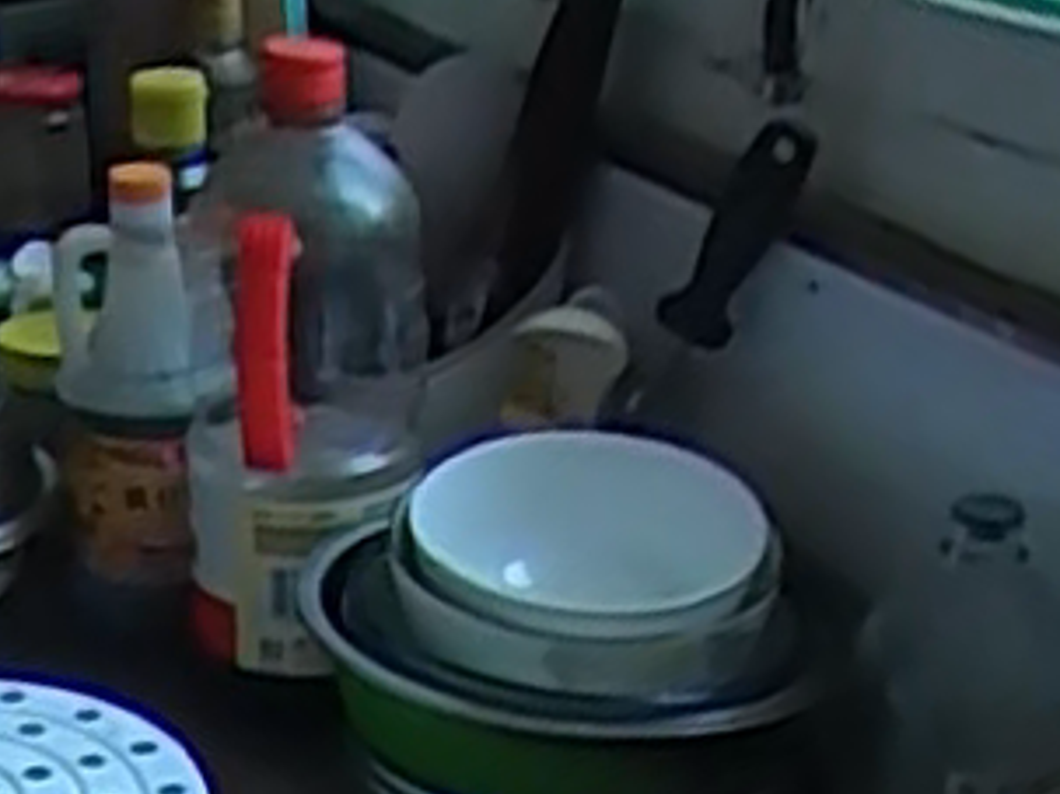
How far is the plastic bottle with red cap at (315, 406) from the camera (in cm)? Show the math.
Opposite edges: (300, 37), (312, 681)
True size ≈ 27.7 cm
Size in the image = √((312 − 300)² + (681 − 37)²) = 644 px
Focal length ≈ 2160 px
Distance = focal length × true size / size in the image = 2160 × 27.7 / 644 = 92.9 cm
